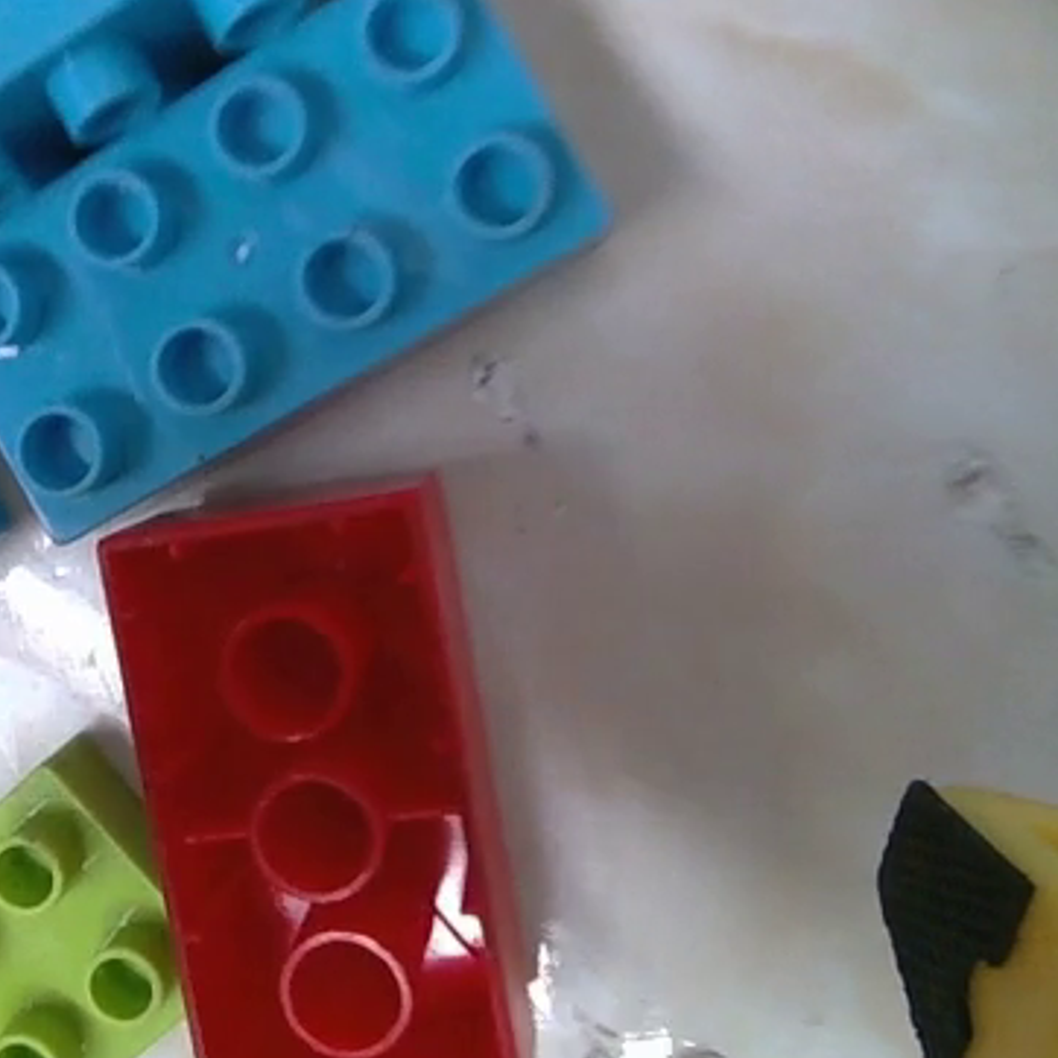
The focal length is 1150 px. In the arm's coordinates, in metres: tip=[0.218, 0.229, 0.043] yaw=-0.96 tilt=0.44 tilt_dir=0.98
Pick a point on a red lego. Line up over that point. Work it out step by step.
Red lego: pixel (320, 796)
Going straight down, the gripper lands at: (430, 767)
Gap right in the image ≈ -0.011 m
Gap up in the image ≈ -0.003 m
Image right, in the arm's axes = (cos(yaw), sin(yaw)) = (cos(-0.96), sin(-0.96)) = (0.574, -0.819)
Image up, in the arm's axes = (-sin(yaw), cos(yaw)) = (0.819, 0.574)
Move = gap right * image right + gap up * image up = -0.011 * (0.574, -0.819) + (-0.003) * (0.819, 0.574) = (-0.009, 0.007) m
New position = tip + move = (0.218, 0.229) + (-0.009, 0.007) = (0.209, 0.236) m
Distance to move = sqrt((-0.009)^2 + 0.007^2) = 0.011 m
Lined up before moving (within 0.02 m)? 0.011 < 0.02, so yes
